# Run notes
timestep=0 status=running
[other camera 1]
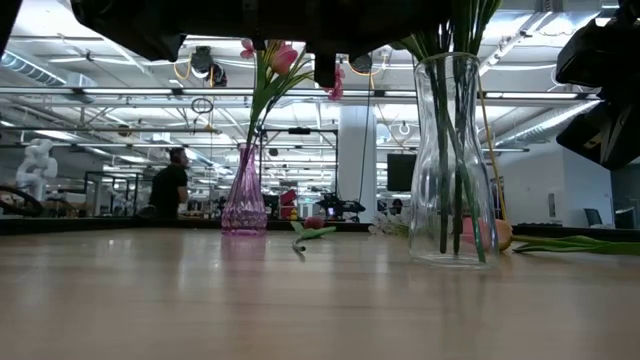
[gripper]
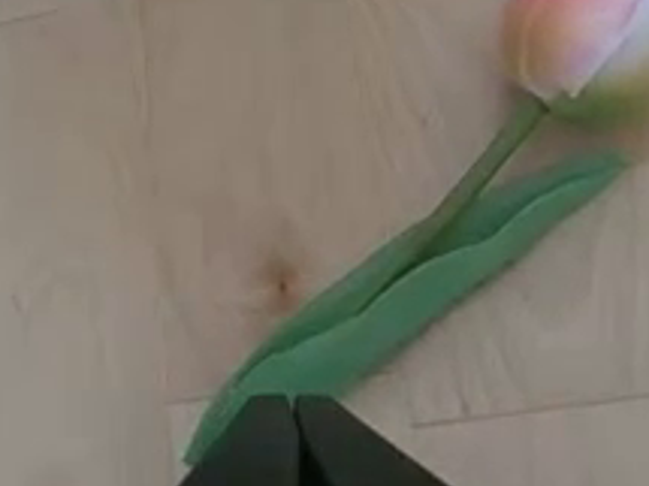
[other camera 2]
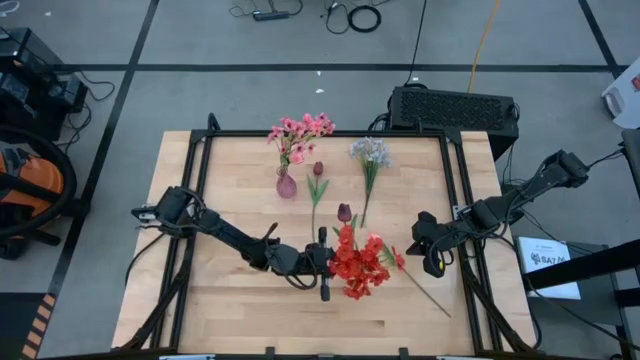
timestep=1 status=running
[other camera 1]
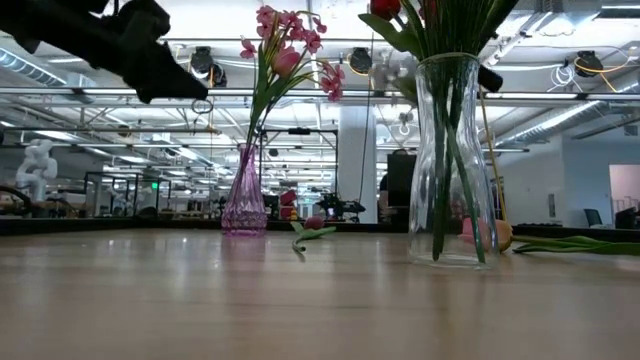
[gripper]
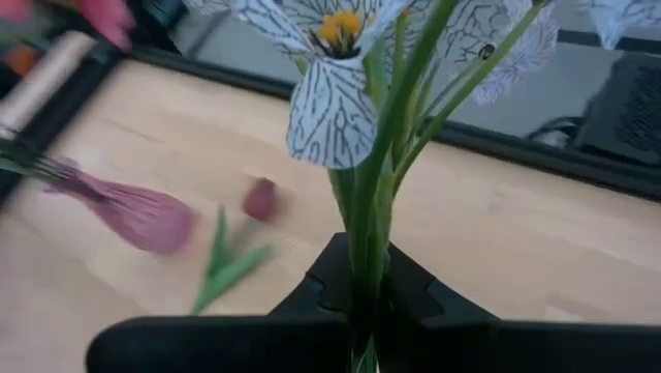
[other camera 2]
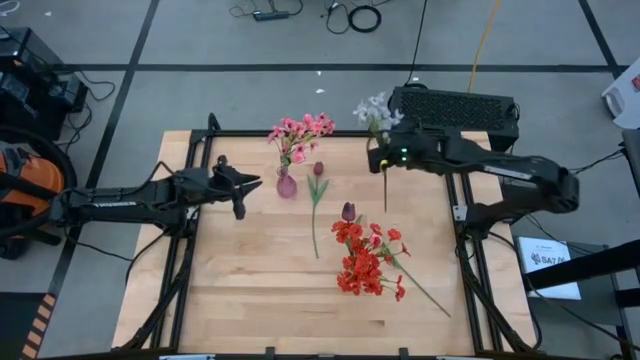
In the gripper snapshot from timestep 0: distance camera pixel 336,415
9.9 cm
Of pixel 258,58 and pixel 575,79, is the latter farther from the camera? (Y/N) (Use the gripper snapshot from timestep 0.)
N
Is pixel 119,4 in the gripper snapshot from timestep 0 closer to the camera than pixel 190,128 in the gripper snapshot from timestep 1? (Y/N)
Y
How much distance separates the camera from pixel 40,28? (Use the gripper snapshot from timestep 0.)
22.3 cm
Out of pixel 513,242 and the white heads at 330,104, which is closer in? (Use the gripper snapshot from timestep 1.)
the white heads at 330,104
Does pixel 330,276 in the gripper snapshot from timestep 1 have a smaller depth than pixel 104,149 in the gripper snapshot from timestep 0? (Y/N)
Y
